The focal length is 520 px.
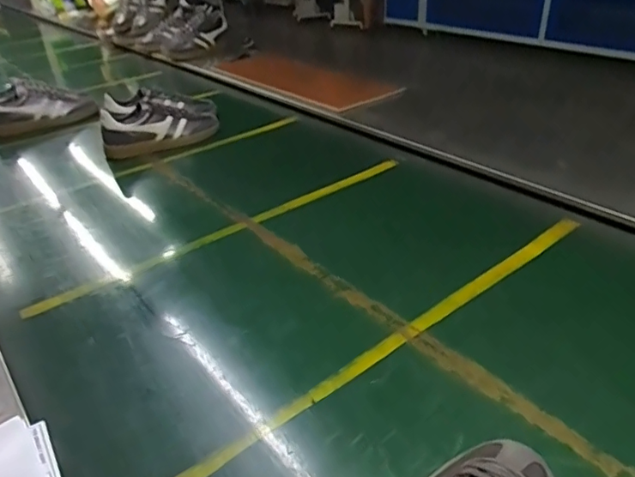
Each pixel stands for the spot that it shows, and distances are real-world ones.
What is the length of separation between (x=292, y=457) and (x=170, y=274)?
13.53 inches

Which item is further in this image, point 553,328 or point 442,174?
point 442,174

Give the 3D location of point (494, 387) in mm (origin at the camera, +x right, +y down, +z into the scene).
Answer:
(183, 154, 537)

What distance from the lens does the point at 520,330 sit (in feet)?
2.619

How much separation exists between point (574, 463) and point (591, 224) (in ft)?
1.415

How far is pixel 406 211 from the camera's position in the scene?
102.9 centimetres

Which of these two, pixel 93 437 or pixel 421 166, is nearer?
pixel 93 437

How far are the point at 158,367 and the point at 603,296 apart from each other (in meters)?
0.641

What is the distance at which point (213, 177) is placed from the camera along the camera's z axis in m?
1.215

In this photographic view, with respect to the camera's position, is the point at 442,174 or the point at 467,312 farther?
the point at 442,174

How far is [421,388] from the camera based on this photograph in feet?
1.775

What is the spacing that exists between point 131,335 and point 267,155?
73.2 cm

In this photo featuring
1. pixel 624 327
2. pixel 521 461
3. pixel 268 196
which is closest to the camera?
pixel 521 461

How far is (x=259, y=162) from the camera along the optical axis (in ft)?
4.200

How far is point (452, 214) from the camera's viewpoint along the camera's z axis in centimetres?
105.8

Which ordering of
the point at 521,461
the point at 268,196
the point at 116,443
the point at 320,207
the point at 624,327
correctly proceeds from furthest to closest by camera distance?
the point at 268,196
the point at 320,207
the point at 624,327
the point at 116,443
the point at 521,461

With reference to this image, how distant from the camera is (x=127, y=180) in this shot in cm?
105.5

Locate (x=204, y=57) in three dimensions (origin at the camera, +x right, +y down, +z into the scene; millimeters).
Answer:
(-395, -635, 1821)

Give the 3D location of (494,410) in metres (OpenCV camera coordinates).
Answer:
(0.174, 0.168, 0.510)

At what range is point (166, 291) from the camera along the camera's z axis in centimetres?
69.9

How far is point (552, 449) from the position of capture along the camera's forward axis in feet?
1.551

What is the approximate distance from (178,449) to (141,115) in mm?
817

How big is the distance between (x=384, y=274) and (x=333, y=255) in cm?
12.8
